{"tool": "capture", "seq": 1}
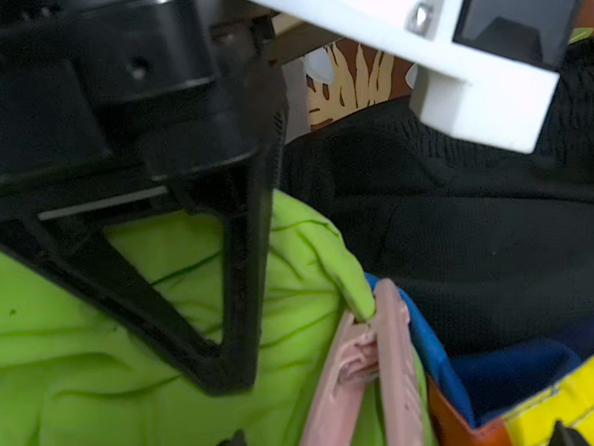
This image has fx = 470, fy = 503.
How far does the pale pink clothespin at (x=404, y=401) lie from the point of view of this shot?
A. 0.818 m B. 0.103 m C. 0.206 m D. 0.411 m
B.

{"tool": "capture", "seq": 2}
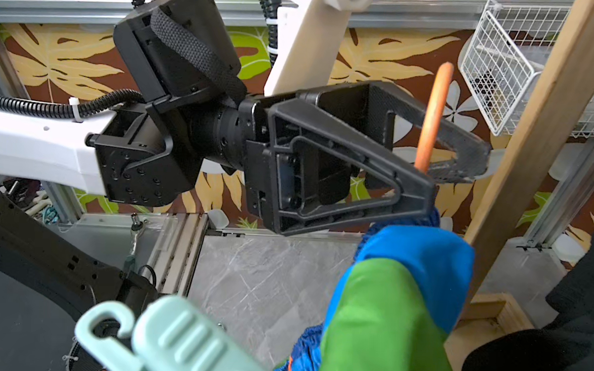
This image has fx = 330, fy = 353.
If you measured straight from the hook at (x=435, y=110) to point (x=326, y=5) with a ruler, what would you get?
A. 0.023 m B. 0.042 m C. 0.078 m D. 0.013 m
C.

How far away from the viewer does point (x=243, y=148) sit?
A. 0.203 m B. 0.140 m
A.

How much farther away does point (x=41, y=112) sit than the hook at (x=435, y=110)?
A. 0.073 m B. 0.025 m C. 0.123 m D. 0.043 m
A.

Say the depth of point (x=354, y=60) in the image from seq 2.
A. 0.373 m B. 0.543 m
B.

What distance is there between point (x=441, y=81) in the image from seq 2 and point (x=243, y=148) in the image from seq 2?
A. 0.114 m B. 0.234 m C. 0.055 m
A.

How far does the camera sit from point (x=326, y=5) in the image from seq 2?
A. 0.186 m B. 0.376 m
A.

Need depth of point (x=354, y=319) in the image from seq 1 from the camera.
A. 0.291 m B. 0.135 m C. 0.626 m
B.

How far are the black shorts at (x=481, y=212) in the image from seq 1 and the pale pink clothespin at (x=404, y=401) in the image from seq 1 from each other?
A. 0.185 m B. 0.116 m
B.

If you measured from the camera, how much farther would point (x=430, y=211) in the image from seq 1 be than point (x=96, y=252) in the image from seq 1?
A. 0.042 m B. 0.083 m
B.

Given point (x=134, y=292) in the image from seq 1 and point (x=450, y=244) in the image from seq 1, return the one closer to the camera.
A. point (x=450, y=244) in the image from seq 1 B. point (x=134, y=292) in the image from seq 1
B.

